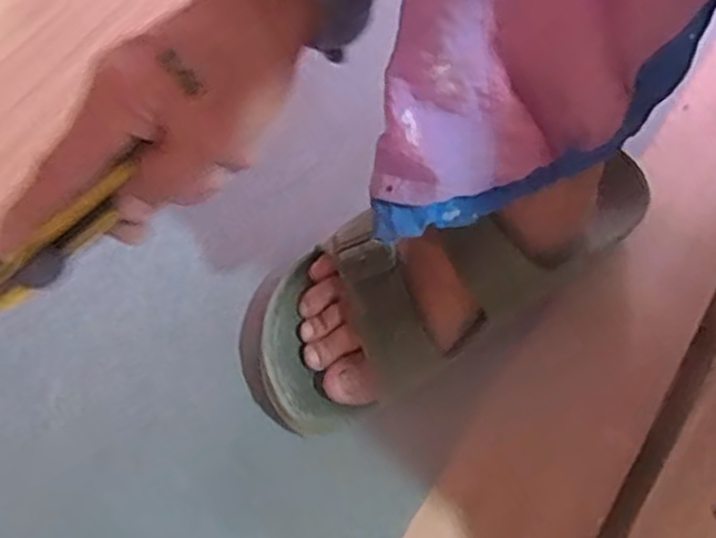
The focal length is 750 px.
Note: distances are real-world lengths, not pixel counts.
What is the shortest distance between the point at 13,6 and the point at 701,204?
0.539m

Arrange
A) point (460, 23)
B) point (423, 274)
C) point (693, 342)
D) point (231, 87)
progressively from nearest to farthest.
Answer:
point (460, 23), point (231, 87), point (423, 274), point (693, 342)

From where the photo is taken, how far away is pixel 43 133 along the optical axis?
20.42 inches

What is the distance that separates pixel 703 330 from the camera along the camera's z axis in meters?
0.544

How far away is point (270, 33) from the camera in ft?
0.978

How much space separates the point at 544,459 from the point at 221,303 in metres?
0.234

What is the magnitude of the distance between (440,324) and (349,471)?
0.364 feet

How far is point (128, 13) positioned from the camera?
0.558m

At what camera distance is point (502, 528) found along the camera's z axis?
0.466 m

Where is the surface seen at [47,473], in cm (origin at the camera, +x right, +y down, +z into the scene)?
(-19.3, 12.7, 44.9)

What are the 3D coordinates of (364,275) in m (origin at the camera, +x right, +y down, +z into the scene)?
(0.003, 0.004, 0.454)

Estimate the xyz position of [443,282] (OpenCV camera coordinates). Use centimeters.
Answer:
(5.0, 0.8, 44.5)

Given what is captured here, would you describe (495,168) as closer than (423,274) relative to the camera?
Yes

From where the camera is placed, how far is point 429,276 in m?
0.442

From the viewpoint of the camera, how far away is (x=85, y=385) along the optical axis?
46.7 centimetres

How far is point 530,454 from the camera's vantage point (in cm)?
48.8

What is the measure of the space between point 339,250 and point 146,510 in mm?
203

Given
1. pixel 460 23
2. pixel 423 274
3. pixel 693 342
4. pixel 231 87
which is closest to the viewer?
pixel 460 23

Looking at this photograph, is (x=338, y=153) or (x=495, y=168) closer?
(x=495, y=168)

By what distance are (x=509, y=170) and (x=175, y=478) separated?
28.6 cm

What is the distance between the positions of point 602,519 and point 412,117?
30.8 cm

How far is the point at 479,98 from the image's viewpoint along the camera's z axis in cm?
29.6

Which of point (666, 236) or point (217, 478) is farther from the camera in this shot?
point (666, 236)
